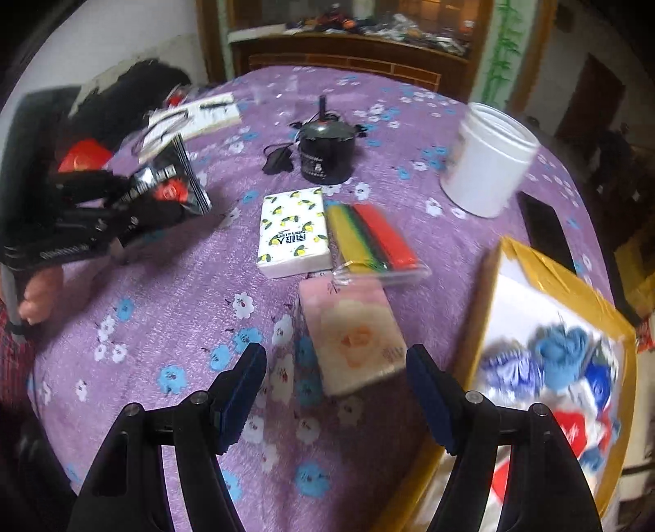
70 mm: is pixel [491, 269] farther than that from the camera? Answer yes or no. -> yes
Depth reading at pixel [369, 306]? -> Looks like 154 mm.
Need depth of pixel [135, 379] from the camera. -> Around 137 mm.
